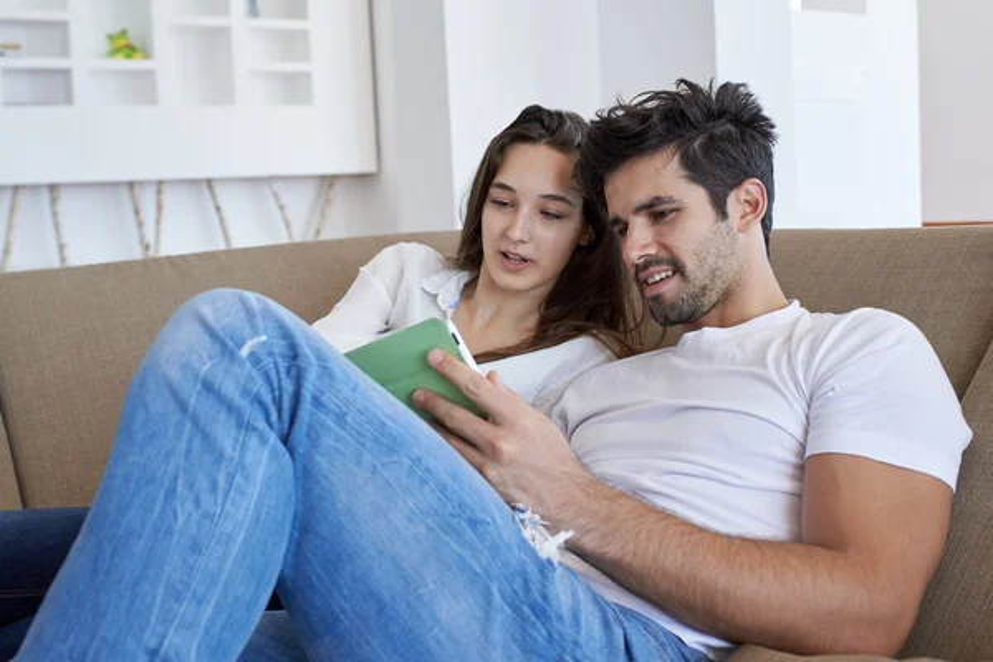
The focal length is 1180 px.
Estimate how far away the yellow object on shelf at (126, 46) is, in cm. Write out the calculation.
Endpoints: (106, 53), (145, 53)
Actual size: about 10.5 cm
Apparent size = 145 - 106 = 39 px
Distance = focal length * actual size / apparent size = 1180 * 10.5 / 39 = 317.7 cm
